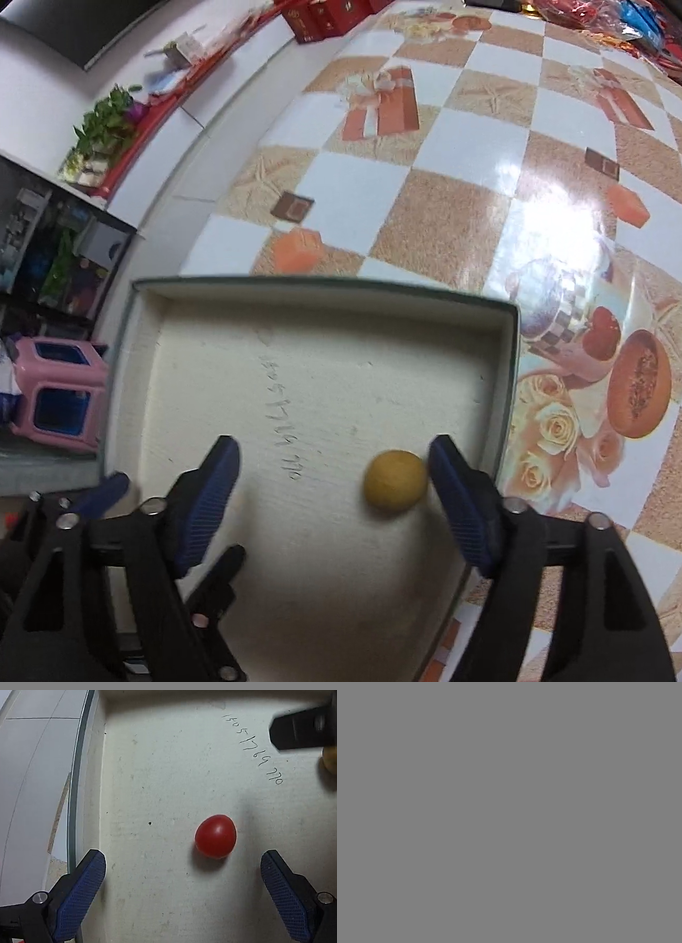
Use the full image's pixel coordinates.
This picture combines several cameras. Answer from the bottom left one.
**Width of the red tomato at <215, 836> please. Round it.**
Approximately 0.02m

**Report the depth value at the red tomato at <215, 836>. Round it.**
Approximately 0.11m

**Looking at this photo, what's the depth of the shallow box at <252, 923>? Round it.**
Approximately 0.11m

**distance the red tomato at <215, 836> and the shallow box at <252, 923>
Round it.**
Approximately 0.06m

